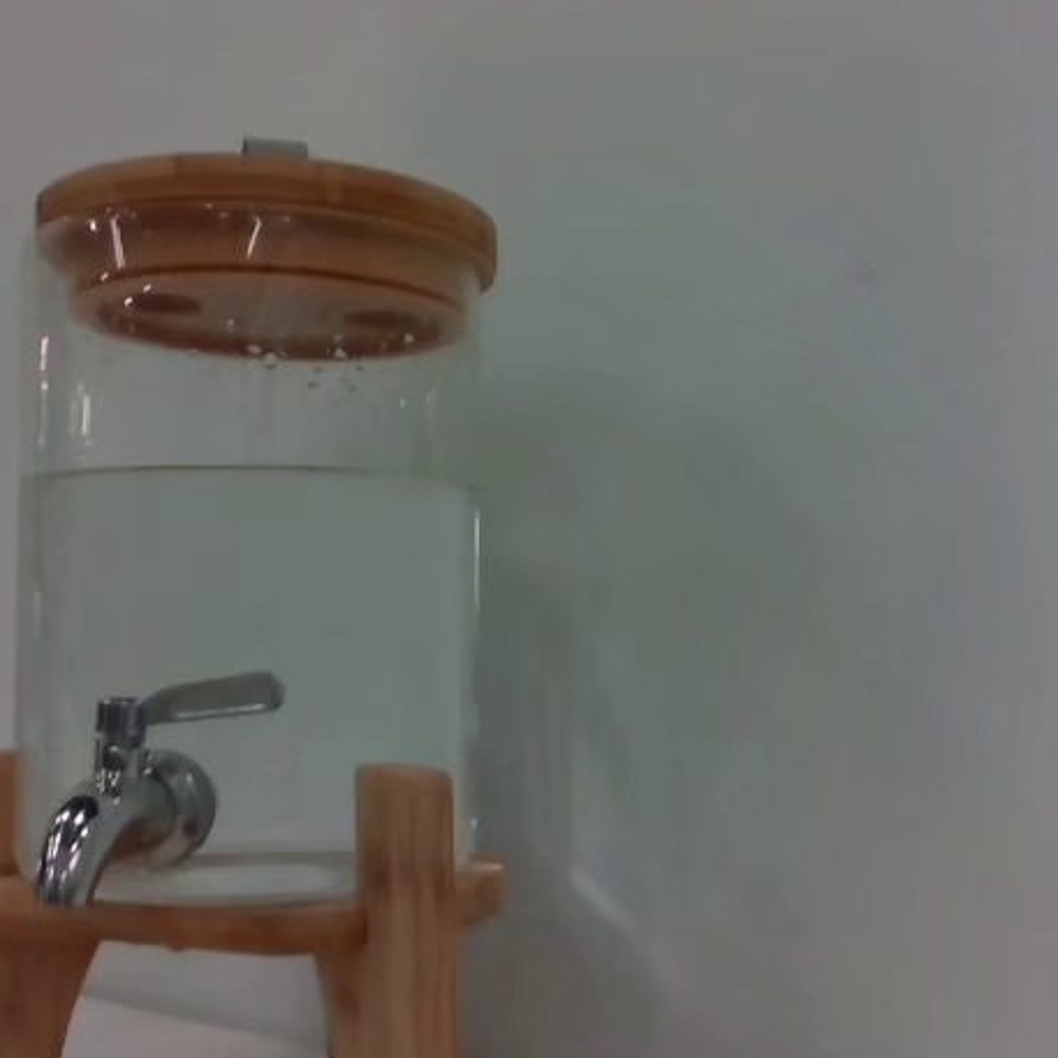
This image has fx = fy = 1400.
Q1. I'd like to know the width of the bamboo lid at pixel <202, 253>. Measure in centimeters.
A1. 5.7 centimetres.

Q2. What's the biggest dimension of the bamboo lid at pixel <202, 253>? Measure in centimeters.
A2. 14.5 centimetres.

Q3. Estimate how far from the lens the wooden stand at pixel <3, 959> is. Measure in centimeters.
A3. 46.1 centimetres.

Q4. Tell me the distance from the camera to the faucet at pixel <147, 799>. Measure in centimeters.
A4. 39.0 centimetres.

